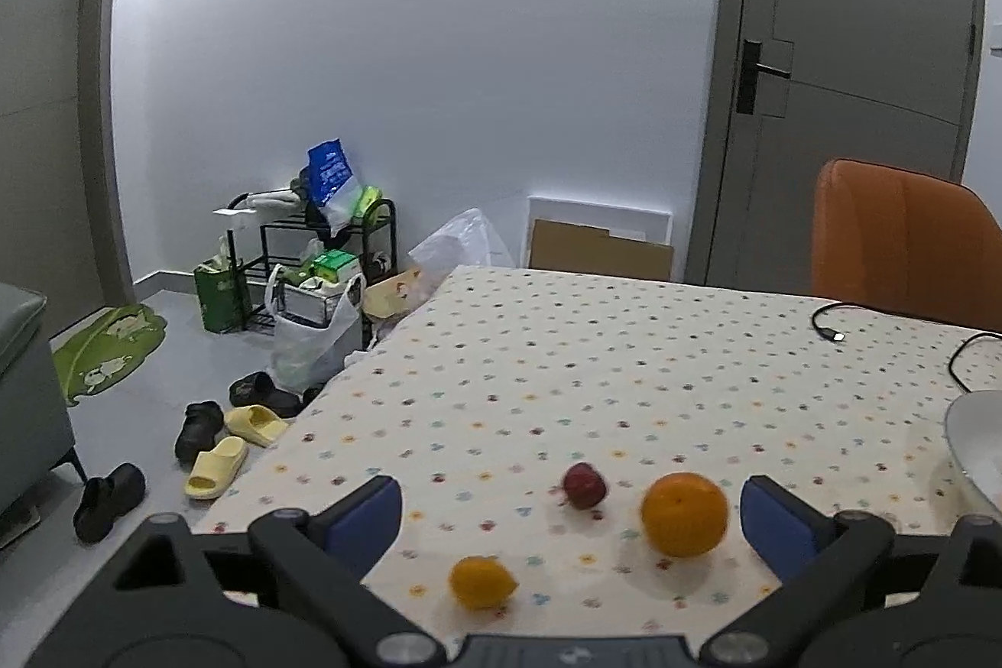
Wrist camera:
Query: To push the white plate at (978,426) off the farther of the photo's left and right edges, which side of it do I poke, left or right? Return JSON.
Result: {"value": "right"}
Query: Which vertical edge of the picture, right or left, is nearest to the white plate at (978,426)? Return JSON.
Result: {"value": "right"}
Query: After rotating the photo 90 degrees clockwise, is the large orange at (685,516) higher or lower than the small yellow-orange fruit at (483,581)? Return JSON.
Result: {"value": "lower"}
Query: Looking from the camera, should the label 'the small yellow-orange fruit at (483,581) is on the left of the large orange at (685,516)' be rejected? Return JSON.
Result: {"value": "no"}
